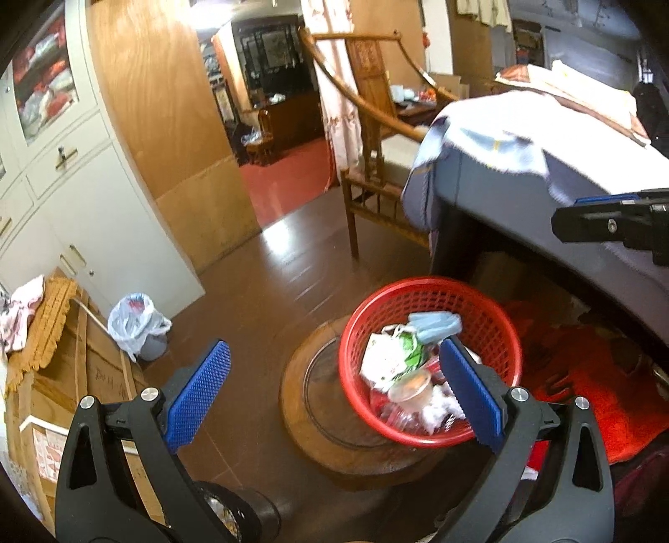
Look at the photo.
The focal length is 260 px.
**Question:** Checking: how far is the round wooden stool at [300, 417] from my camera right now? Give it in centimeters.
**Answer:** Maybe 37.5 cm.

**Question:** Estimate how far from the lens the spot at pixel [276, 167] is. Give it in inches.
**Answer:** I'd estimate 100.3 in.

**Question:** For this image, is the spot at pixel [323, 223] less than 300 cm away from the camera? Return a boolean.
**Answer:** True

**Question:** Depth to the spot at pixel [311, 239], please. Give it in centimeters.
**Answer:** That's 137.1 cm.

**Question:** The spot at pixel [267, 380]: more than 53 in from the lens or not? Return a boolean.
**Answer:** False

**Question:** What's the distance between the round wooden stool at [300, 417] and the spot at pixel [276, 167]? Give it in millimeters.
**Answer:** About 2609 mm, straight-line.

